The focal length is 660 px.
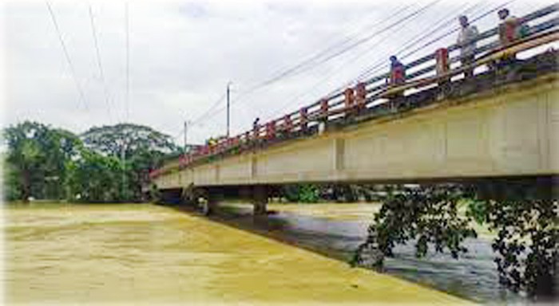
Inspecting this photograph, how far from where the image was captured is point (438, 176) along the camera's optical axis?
44.8 ft

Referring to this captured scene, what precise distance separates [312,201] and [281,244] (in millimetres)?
55116

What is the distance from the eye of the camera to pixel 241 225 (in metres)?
36.0

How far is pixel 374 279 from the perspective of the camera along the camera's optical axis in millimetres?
14789

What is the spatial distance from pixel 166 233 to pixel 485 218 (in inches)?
732

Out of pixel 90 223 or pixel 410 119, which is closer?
pixel 410 119

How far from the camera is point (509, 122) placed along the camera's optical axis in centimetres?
1118

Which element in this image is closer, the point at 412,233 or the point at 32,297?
the point at 32,297

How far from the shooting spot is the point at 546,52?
10.3 m

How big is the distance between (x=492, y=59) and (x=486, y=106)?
0.91m

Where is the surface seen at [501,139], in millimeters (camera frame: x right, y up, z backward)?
(3841, 242, -11383)

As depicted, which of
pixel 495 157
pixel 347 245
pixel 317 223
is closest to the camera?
pixel 495 157

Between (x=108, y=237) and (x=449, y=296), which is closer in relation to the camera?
(x=449, y=296)

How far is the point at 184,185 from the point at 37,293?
39.6 m

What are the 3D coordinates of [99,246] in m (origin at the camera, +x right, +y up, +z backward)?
(-6.41, -3.34, -23.39)

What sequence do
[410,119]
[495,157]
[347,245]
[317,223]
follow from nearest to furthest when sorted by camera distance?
[495,157] → [410,119] → [347,245] → [317,223]

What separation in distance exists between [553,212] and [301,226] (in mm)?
22997

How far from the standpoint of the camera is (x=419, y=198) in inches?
599

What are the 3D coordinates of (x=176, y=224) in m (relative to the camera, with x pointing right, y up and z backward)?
(-5.97, -4.13, -37.94)

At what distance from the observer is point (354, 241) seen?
1015 inches

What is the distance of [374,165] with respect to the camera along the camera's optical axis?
16.7 m

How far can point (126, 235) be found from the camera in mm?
28906

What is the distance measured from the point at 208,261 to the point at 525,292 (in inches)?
344
